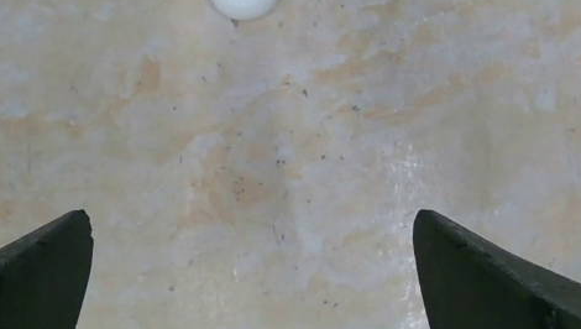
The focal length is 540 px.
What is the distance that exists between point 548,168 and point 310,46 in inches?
5.86

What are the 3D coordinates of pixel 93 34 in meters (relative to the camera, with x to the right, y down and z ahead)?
(-0.112, -0.074, 0.296)

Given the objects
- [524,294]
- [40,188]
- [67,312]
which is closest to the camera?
[524,294]

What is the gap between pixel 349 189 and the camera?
0.988 ft

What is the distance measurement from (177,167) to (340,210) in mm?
94

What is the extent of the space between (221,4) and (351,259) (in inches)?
6.15

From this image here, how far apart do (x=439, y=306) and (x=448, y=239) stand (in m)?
0.018

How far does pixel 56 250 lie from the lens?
0.119 metres

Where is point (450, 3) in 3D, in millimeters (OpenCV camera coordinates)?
(90, -91, 301)

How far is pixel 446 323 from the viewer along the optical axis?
0.410ft

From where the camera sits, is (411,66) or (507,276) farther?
(411,66)

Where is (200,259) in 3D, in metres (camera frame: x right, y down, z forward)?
(-0.051, 0.053, 0.300)

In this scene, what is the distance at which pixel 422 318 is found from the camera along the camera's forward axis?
0.303 meters

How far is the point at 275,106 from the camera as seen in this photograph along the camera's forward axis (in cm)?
29.9

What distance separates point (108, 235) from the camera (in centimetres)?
29.8

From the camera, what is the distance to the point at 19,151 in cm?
29.6

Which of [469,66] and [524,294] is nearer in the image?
[524,294]

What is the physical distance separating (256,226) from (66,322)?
0.584 feet

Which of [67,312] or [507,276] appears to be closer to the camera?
[507,276]

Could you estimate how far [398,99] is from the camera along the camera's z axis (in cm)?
30.1

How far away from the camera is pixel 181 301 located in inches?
11.80

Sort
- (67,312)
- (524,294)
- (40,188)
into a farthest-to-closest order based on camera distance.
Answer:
1. (40,188)
2. (67,312)
3. (524,294)

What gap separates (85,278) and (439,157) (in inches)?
8.43
